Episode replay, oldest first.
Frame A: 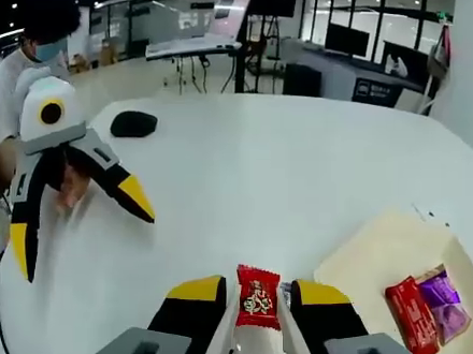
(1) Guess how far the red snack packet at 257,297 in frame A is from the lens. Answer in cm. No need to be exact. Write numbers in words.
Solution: eleven centimetres
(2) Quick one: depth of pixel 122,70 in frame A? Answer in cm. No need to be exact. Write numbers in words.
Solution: three hundred ninety-six centimetres
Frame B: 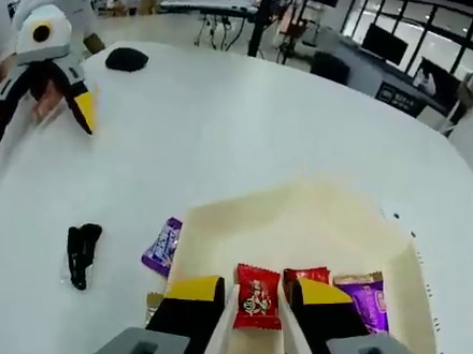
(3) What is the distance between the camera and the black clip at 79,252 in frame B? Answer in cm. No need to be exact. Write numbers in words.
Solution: thirteen centimetres
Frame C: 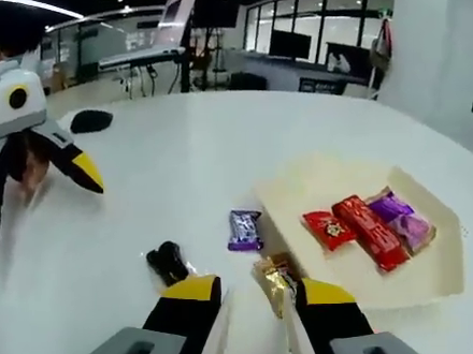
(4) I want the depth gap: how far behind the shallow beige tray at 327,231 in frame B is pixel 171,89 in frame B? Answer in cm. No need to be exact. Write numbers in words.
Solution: fourteen centimetres
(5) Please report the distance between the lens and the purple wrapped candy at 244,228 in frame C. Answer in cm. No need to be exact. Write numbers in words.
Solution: eighteen centimetres
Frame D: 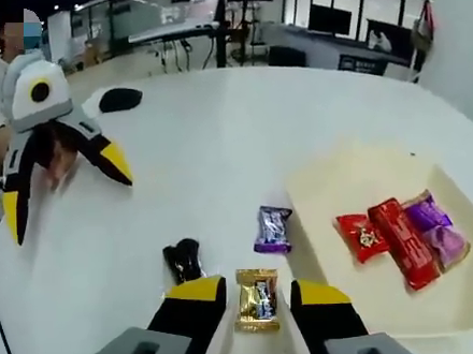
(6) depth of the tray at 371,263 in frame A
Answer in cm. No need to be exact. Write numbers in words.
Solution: eighteen centimetres
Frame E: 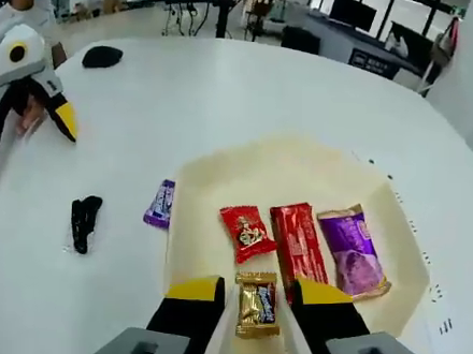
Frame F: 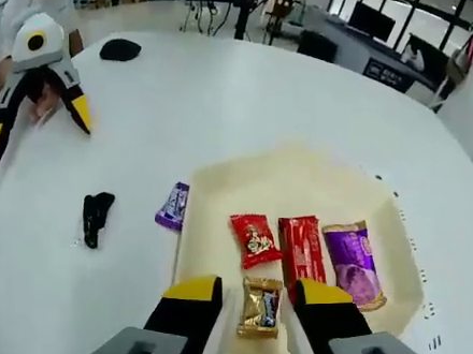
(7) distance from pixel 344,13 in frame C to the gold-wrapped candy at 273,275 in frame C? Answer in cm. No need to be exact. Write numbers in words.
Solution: four hundred forty-three centimetres
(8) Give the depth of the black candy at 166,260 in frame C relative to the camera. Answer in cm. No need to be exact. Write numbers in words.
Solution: fifteen centimetres
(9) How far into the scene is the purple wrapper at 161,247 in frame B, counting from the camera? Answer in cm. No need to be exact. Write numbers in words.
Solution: fifteen centimetres
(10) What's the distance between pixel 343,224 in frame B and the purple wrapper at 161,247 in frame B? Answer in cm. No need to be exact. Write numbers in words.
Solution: fifteen centimetres
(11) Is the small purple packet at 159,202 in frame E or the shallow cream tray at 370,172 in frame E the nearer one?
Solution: the small purple packet
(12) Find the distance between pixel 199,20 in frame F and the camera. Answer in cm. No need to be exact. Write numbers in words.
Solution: three hundred fourteen centimetres
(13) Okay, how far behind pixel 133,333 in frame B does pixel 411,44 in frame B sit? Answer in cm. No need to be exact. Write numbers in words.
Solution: two hundred sixty-four centimetres
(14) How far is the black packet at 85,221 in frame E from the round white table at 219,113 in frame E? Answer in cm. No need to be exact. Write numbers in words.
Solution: twenty-one centimetres
